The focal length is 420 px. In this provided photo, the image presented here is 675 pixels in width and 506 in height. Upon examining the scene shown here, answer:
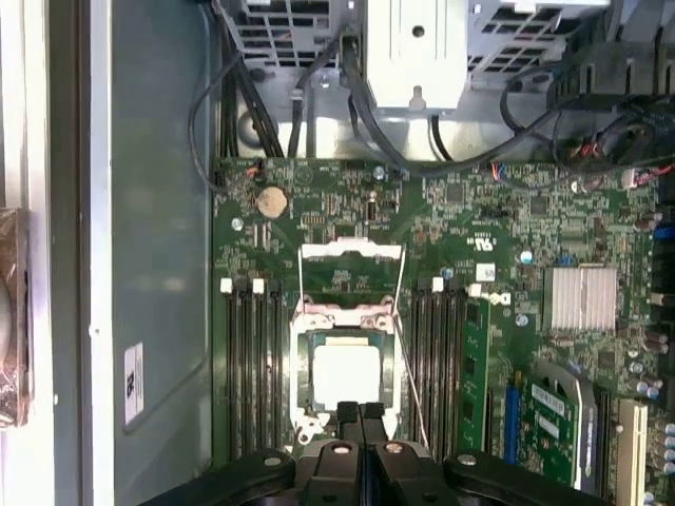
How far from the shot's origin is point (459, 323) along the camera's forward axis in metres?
0.281

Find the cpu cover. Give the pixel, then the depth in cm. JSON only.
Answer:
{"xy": [349, 250], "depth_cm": 27.9}

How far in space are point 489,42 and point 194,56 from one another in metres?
0.173

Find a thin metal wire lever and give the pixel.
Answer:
(413, 385)

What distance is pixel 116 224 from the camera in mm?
138

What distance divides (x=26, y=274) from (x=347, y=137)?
254 millimetres

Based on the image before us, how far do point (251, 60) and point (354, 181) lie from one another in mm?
104

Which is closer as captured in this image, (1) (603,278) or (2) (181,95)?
(2) (181,95)

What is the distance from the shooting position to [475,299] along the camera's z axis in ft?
0.871

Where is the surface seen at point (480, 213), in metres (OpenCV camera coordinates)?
(0.099, -0.030, 0.284)

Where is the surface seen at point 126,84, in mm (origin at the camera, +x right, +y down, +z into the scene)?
(-78, -64, 154)

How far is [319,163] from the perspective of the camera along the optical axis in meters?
0.281

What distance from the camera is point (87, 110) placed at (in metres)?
0.130

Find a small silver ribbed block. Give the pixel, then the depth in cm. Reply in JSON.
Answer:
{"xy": [581, 297], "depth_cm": 27.8}

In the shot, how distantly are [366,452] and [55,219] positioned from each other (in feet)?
0.387

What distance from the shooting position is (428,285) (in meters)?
0.273

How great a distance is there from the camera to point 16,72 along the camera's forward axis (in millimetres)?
302

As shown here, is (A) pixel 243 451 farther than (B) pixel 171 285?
Yes

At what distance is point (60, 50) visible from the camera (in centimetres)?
12.9

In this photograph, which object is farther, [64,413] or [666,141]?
[666,141]
